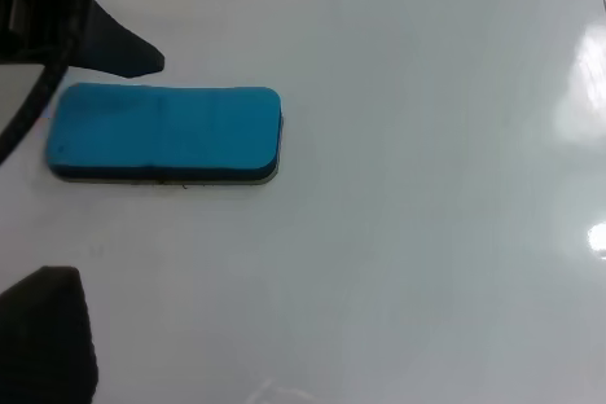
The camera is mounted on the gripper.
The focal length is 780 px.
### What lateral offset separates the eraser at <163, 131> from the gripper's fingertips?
0.116 metres left

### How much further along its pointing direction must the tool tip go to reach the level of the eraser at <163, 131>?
Approximately 0.252 metres

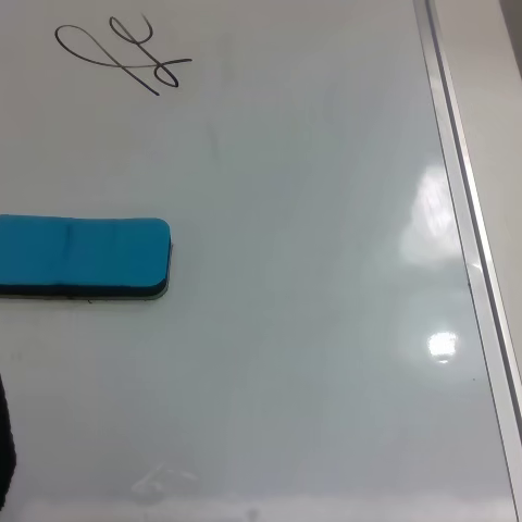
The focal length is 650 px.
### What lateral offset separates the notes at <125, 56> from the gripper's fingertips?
0.112 metres left

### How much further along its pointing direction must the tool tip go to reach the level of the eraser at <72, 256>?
Approximately 0.252 metres

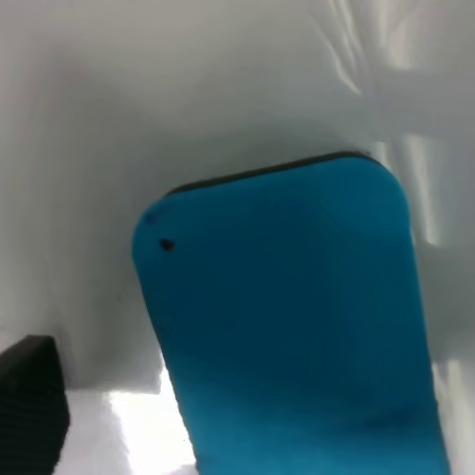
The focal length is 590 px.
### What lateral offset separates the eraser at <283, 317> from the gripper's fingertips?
0.008 metres left

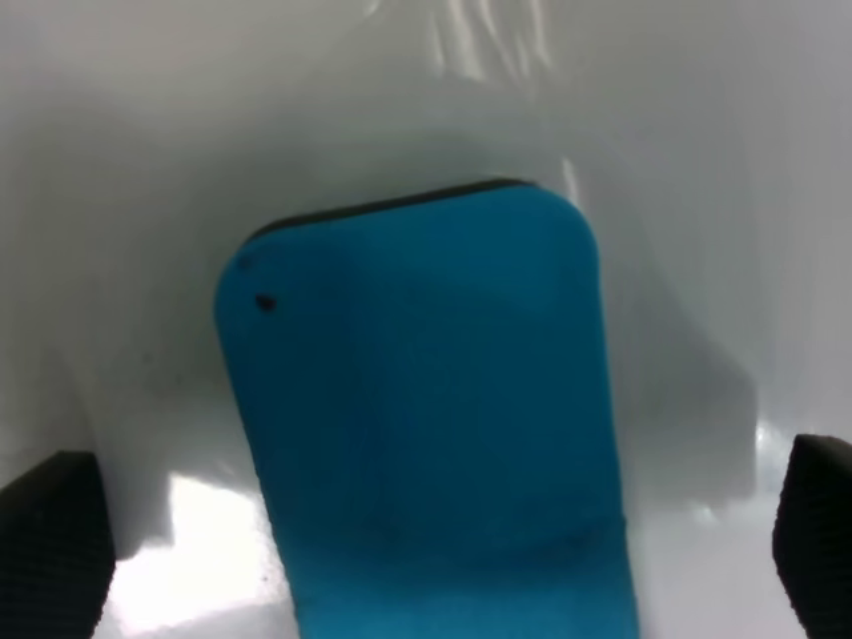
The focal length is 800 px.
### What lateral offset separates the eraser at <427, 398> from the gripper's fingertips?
0.004 metres left

